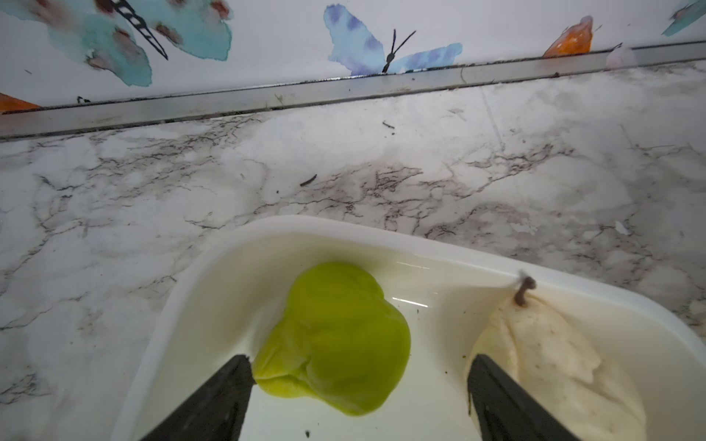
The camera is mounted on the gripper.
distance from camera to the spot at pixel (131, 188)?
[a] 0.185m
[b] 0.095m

a

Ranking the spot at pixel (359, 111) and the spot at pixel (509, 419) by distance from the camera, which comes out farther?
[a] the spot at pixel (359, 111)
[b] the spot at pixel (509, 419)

a

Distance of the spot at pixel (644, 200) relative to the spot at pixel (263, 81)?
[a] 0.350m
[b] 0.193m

a

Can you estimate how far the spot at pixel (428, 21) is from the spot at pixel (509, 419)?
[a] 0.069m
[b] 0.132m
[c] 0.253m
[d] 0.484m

c

